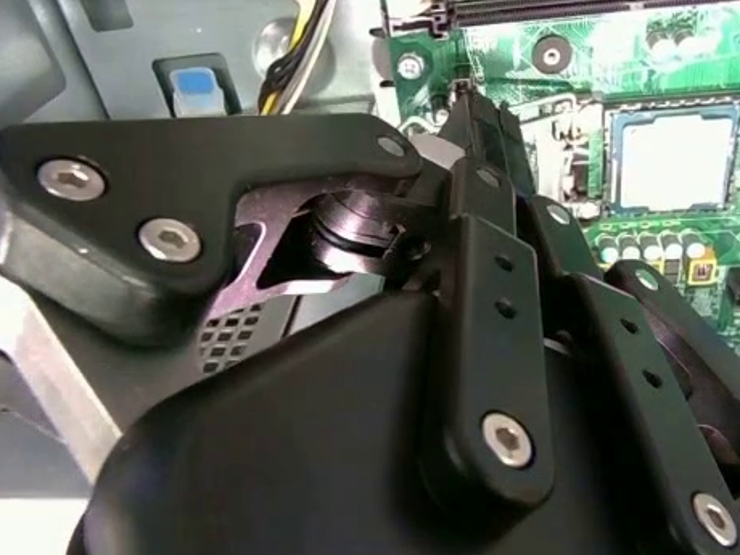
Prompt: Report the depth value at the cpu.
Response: Roughly 8.1 inches

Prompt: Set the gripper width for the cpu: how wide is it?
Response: Roughly 1.6 inches

